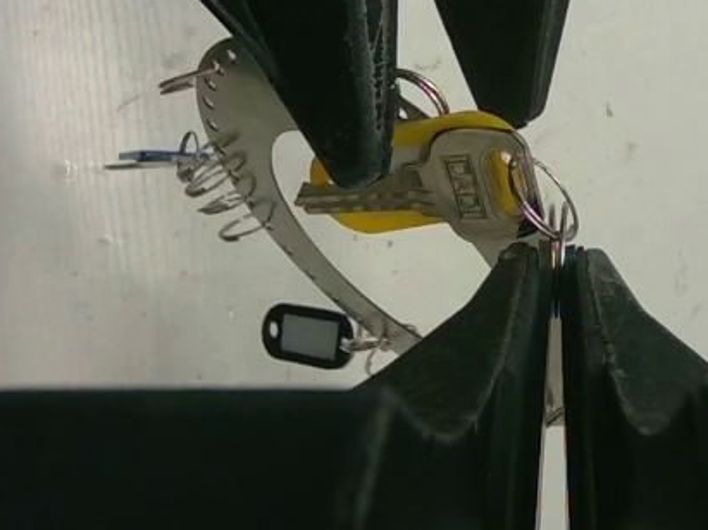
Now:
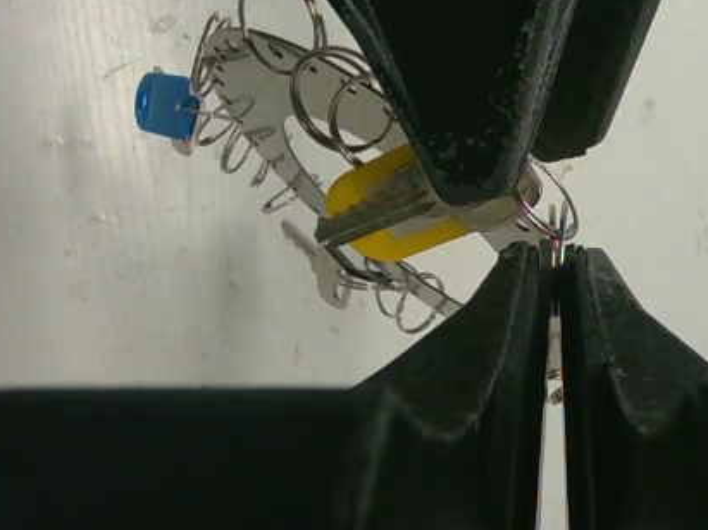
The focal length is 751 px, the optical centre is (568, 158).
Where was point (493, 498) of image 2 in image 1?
on the gripper
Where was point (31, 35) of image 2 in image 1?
[53, 67]
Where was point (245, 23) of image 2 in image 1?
hidden
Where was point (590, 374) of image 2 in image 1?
on the gripper
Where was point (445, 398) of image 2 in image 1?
on the gripper
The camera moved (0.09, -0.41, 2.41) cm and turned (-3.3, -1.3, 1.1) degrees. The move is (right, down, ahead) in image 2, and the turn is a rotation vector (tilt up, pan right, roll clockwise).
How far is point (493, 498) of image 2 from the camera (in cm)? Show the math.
Match in image 1: it moves with the camera, so can't triangulate
Estimated depth ≈ 7.3 cm
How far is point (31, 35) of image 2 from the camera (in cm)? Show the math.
Match in image 1: (53, 67)
Lens distortion: too large to triangulate
Estimated depth ≈ 31.3 cm
